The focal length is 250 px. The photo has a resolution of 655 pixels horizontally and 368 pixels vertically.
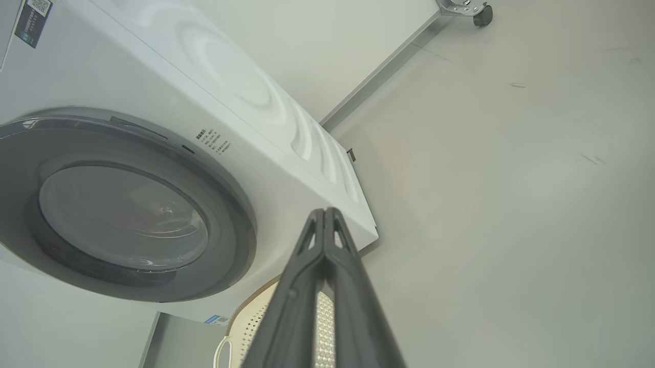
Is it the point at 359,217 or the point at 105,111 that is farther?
the point at 359,217

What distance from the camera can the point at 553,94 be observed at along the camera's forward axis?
1.713ft

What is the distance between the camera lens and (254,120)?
45.4cm

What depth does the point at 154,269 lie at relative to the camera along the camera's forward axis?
1.840 feet

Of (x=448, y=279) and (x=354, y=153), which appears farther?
(x=354, y=153)

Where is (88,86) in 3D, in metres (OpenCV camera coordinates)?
(-0.304, -0.121, 0.313)

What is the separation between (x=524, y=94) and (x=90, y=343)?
69.19 inches

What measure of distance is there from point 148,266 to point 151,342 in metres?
1.091

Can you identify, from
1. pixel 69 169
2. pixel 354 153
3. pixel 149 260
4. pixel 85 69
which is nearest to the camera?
pixel 85 69

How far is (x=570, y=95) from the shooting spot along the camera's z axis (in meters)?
0.496

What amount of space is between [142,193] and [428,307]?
0.564m

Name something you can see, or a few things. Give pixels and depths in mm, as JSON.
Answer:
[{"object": "ribbed side panel", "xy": [230, 87], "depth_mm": 457}]

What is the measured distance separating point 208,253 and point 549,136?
2.374 ft

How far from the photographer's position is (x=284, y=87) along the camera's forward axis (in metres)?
0.976

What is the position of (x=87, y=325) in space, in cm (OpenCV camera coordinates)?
(-102.8, 62.5, 103.8)

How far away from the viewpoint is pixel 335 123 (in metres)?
1.143

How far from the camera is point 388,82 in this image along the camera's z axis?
103.1cm

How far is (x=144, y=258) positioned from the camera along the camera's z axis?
55.4cm
